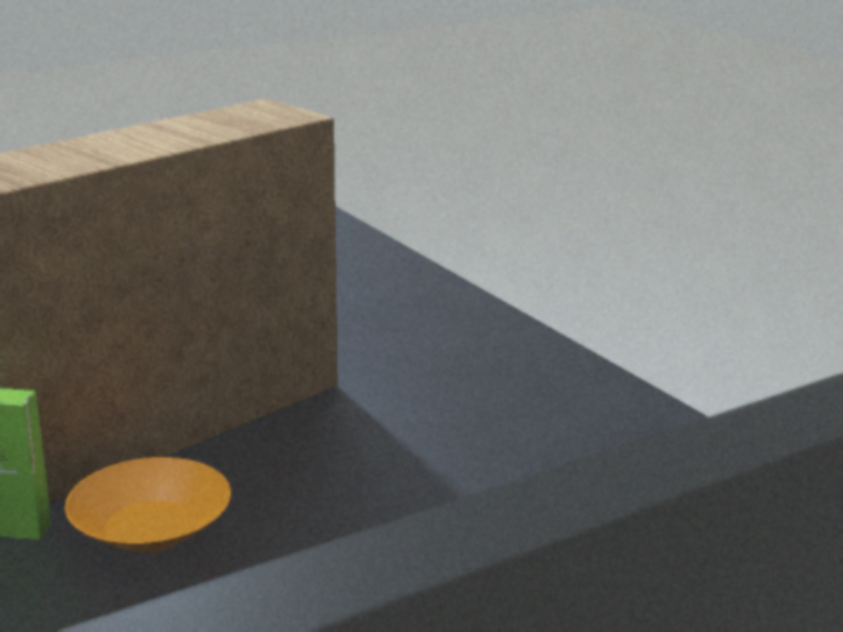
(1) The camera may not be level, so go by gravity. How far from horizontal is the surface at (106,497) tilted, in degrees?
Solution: 41
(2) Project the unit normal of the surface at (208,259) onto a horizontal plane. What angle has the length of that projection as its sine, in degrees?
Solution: 90
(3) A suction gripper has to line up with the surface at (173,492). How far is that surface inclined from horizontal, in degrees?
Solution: 39
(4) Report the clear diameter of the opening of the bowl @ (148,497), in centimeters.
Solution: 8.1
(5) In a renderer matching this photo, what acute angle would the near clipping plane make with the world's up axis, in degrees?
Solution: 23
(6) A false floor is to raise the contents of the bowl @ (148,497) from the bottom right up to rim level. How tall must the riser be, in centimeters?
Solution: 1.6
